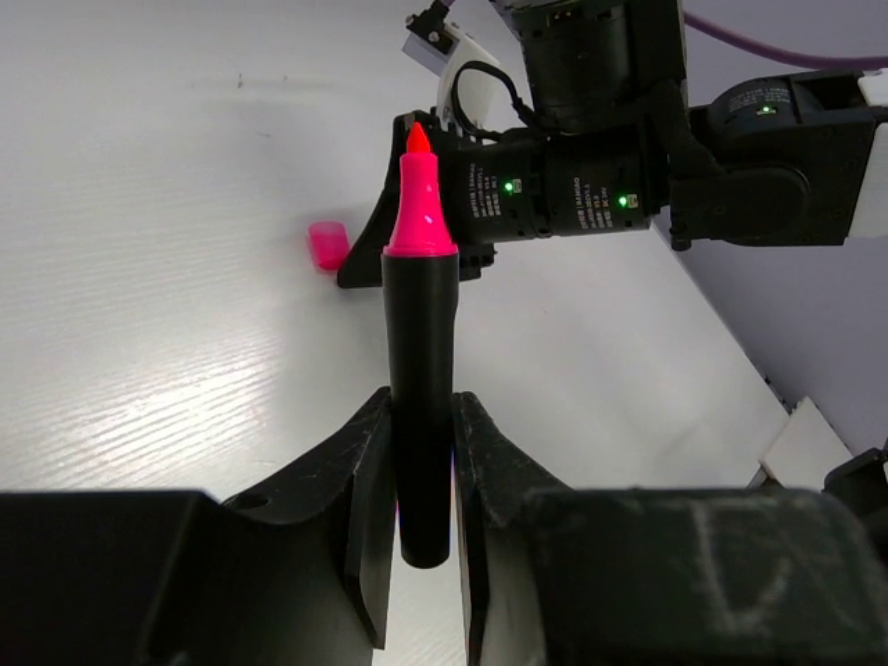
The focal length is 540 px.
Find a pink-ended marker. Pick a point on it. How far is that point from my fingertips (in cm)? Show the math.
Where the fingertips would meet: at (426, 400), depth ≈ 14.9 cm
Pink-ended marker: at (421, 257), depth ≈ 11.1 cm
Forward = object depth − fingertip depth = 11.1 − 14.9 = -3.8 cm
Right of the fingertips ≈ 0.0 cm
Down from the fingertips ≈ -3.3 cm
Distance = √(forward² + right² + down²) = √((-3.8)² + 0.0² + (-3.3)²) = 5.0 cm
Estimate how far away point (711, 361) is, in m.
0.601
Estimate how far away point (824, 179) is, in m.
0.229
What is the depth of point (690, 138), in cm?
23.6
